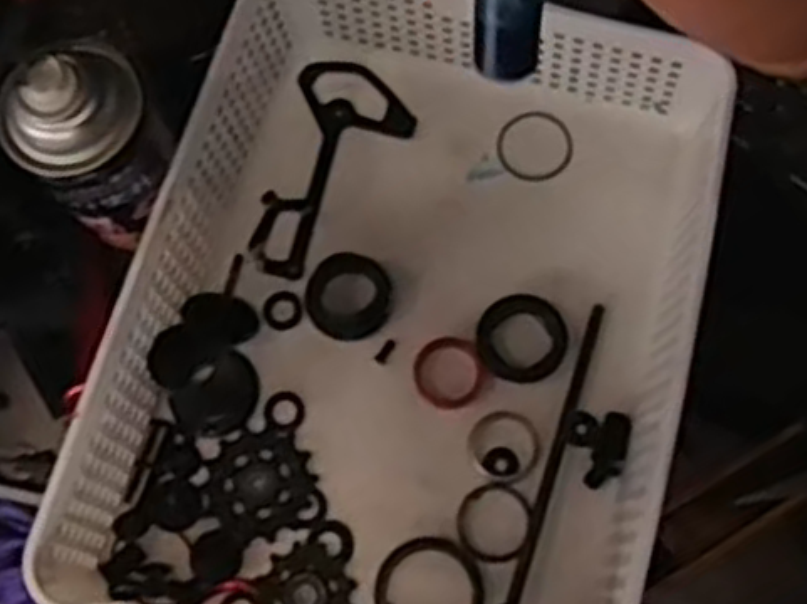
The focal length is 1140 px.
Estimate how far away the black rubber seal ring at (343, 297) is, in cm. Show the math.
Opposite edges: (303, 298), (392, 297)
Actual span ≈ 4.5 cm
Span in pixels = √((392 - 303)² + (298 - 297)²) = 89 px
Depth = focal length · actual span / span in pixels = 1140 · 4.5 / 89 = 57.6 cm
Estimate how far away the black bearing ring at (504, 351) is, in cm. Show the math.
Opposite edges: (473, 338), (569, 338)
Actual span ≈ 4.7 cm
Span in pixels = 569 - 473 = 96 px
Depth = focal length · actual span / span in pixels = 1140 · 4.7 / 96 = 55.8 cm
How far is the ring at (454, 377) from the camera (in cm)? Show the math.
Opposite edges: (412, 373), (487, 373)
Actual span ≈ 3.7 cm
Span in pixels = 487 - 412 = 75 px
Depth = focal length · actual span / span in pixels = 1140 · 3.7 / 75 = 56.2 cm
